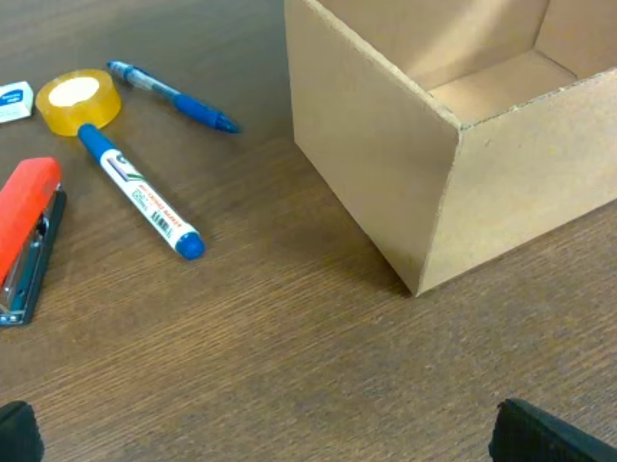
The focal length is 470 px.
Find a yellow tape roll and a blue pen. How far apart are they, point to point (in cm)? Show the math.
Yellow tape roll: pixel (78, 99), depth ≈ 32.1 cm
Blue pen: pixel (200, 112), depth ≈ 31.6 cm
Gap in the image plane ≈ 8.6 cm
Depth gap = 32.1 − 31.6 = 0.5 cm
Straight-line distance = √(gap in the image plane² + depth gap²) = √(8.6² + 0.5²) = 8.6 cm
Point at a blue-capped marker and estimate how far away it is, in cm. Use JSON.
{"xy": [180, 234], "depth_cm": 24.9}
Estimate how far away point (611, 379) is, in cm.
19.7
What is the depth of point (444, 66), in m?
0.306
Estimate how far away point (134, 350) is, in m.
0.229
